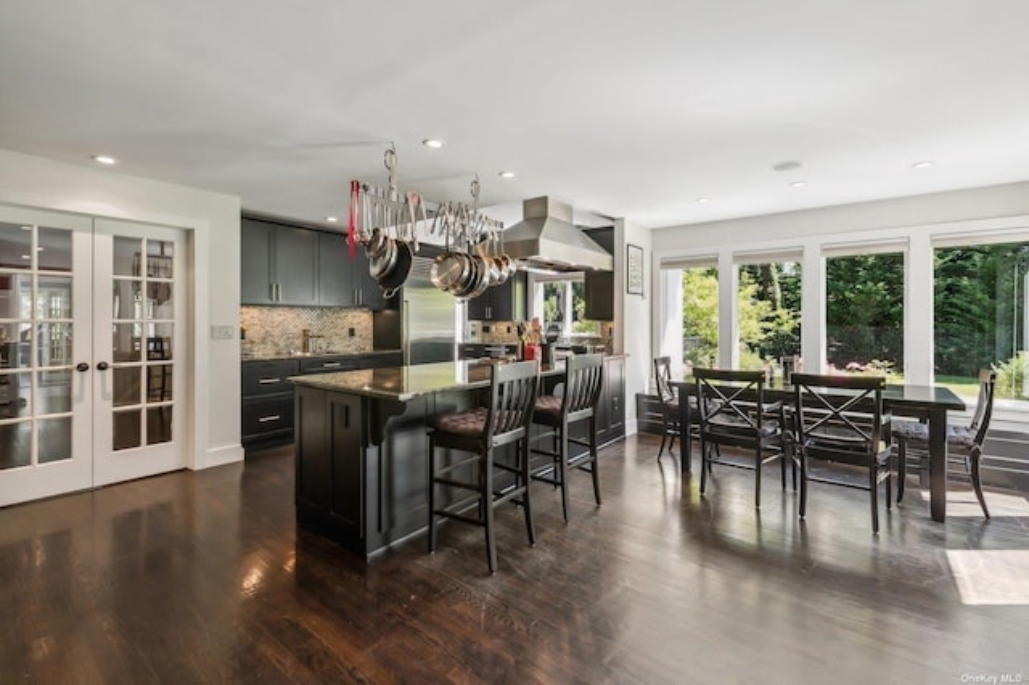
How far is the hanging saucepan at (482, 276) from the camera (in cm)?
405.5
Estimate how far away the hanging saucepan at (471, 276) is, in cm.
402.7
